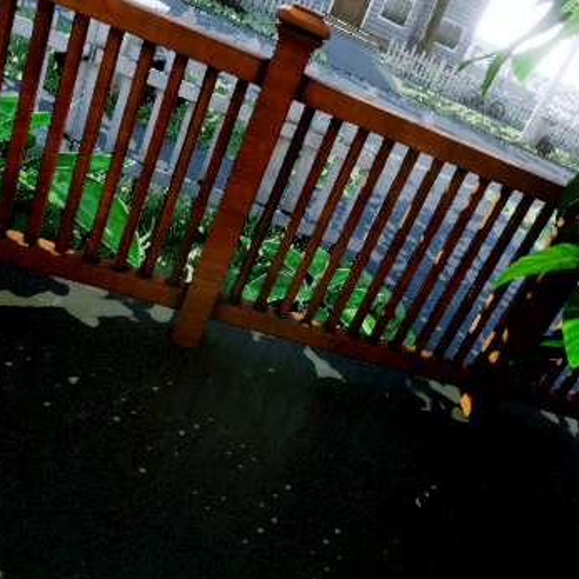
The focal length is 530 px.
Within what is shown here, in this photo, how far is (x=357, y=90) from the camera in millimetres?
11533

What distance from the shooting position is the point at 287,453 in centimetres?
161

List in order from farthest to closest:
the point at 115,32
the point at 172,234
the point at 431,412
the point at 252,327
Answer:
1. the point at 172,234
2. the point at 431,412
3. the point at 252,327
4. the point at 115,32

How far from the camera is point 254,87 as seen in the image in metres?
7.96

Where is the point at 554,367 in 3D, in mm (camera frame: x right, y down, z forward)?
(999, 295, 1934)

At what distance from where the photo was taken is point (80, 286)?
1903 mm

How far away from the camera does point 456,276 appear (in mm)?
1717

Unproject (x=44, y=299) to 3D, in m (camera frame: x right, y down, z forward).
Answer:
(-0.73, 0.01, 1.80)

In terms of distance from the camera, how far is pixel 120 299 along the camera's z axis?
1914 mm

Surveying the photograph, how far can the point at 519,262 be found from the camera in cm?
130

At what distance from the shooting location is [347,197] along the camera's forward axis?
5.05 metres

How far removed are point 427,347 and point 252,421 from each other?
5.86 ft

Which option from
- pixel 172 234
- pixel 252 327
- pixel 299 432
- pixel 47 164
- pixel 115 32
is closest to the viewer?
pixel 115 32

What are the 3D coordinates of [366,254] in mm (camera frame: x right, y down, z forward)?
(248, -114, 1677)

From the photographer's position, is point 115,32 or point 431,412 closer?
point 115,32

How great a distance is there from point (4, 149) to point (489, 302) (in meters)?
2.01

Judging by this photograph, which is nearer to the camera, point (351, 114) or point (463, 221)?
point (351, 114)

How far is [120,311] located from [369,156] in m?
1.98

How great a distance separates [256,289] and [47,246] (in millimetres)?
852

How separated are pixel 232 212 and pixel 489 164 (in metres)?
0.77

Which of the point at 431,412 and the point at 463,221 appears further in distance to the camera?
the point at 431,412

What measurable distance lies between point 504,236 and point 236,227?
846mm

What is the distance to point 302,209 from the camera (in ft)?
5.25
